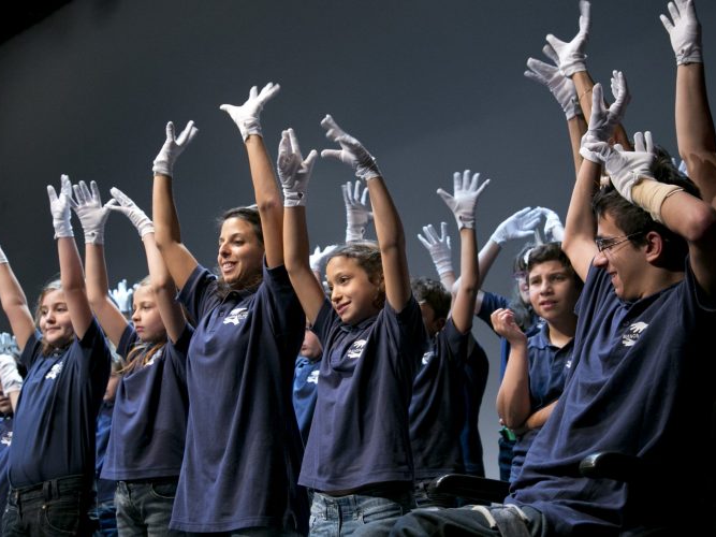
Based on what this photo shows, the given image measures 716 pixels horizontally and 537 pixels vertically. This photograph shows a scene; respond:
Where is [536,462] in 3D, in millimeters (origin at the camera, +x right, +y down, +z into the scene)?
(363, 395, 1922)

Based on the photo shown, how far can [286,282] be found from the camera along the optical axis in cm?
283

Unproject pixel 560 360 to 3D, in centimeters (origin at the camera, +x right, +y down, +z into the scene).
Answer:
(65, 29, 303)

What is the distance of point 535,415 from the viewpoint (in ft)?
9.64

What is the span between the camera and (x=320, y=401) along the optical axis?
287 centimetres

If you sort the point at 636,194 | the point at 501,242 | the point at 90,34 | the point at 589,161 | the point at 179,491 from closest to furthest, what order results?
1. the point at 636,194
2. the point at 589,161
3. the point at 179,491
4. the point at 501,242
5. the point at 90,34

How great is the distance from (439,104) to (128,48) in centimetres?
309

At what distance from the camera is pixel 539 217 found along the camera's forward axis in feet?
13.0

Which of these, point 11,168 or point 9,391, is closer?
point 9,391

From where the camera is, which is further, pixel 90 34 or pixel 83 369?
pixel 90 34

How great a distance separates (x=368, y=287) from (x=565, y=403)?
1.11 m

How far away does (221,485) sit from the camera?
266cm

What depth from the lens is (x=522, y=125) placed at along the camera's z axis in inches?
170

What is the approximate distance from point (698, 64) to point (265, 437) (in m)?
1.52

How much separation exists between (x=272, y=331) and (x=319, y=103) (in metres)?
2.62

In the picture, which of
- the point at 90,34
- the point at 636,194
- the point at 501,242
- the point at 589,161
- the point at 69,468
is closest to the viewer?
the point at 636,194

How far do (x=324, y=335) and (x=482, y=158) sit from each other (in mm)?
1762

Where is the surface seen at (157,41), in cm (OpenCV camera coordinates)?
(-139, -157, 656)

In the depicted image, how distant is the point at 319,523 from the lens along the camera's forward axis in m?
2.63

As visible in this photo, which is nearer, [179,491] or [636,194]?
[636,194]

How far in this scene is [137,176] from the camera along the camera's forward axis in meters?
6.53

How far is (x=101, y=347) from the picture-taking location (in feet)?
11.9

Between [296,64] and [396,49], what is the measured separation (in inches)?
30.8
